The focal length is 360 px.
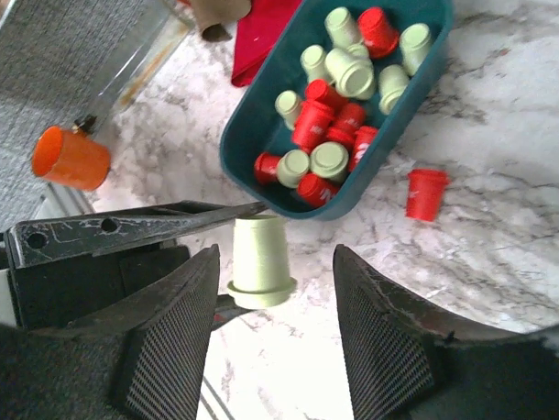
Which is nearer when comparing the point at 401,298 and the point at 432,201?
the point at 401,298

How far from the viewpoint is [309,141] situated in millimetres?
348

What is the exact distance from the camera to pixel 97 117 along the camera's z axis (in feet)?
2.060

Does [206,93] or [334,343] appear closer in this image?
[334,343]

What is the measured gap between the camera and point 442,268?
1.008 ft

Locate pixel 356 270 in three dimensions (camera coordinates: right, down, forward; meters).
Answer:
(0.024, 0.019, 0.111)

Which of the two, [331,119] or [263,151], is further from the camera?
[263,151]

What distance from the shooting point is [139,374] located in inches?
2.54

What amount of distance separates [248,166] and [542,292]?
0.968 feet

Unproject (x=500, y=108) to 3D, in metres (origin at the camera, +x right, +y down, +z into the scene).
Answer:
(0.195, -0.089, 0.314)

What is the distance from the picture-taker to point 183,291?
95 mm

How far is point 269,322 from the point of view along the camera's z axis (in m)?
0.379

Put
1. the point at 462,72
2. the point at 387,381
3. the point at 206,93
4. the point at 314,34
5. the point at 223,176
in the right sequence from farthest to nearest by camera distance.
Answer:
the point at 206,93, the point at 223,176, the point at 314,34, the point at 462,72, the point at 387,381

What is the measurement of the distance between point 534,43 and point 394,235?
0.207 metres

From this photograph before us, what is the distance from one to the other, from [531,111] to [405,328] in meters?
0.318

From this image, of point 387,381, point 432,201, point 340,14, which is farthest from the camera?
point 340,14

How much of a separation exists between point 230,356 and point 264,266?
0.855 feet

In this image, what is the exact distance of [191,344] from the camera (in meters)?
0.101

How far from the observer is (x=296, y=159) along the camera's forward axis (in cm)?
33.8

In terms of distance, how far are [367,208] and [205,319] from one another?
26.4 centimetres

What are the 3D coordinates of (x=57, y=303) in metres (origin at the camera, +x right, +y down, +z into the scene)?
(-0.113, 0.047, 0.181)

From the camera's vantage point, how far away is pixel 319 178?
1.111 feet

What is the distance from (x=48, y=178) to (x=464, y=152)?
560mm
